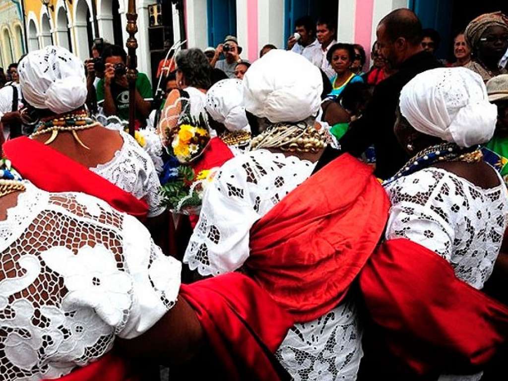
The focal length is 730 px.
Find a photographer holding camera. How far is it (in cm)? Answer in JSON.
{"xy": [120, 87], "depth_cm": 427.1}
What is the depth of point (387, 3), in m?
5.212
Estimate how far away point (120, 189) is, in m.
2.449
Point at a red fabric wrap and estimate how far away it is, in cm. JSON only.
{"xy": [318, 237], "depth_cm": 189.4}
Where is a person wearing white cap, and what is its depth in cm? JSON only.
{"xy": [228, 112], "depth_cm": 293.7}
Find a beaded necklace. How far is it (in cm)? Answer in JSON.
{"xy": [437, 157], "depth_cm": 202.1}
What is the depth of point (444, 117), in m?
1.968
